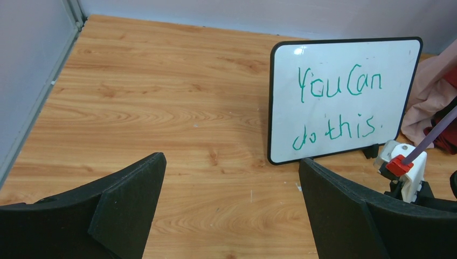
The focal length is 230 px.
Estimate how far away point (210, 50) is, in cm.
60.7
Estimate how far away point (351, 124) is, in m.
0.436
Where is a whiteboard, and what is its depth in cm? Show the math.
Pixel: (399, 70)
Edges: (343, 39), (346, 151)
Apparent size = √((346 − 343)² + (151 − 39)²) = 112 px
Actual size ≈ 20.9 cm
Depth = focal length × actual size / apparent size = 230 × 20.9 / 112 = 42.9 cm
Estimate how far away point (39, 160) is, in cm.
37.8
